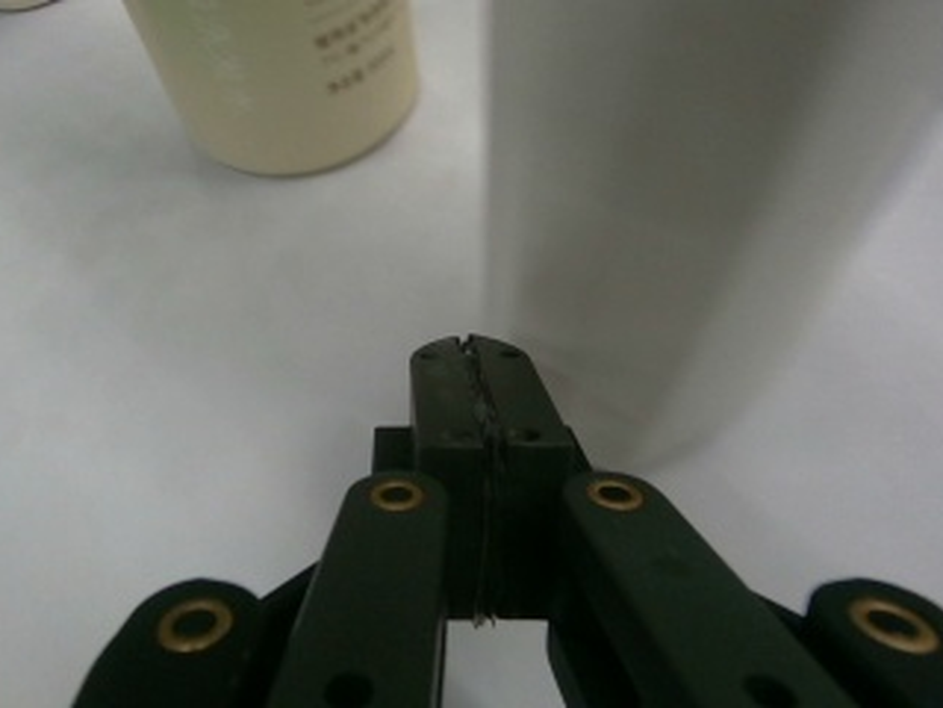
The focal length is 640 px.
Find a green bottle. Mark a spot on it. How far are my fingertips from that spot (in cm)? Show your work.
Where the fingertips would meet: at (459, 390), depth ≈ 11.2 cm
Green bottle: at (287, 75), depth ≈ 16.4 cm
Ahead = object depth - fingertip depth = 16.4 - 11.2 = 5.2 cm
Right of the fingertips ≈ -4.0 cm
Down from the fingertips ≈ -7.8 cm
Total distance = sqrt(ahead^2 + right^2 + down^2) = sqrt(5.2^2 + (-4.0)^2 + (-7.8)^2) = 10.2 cm
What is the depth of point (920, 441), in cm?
13.2
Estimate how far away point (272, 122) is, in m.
0.176
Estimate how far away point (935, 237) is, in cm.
15.7
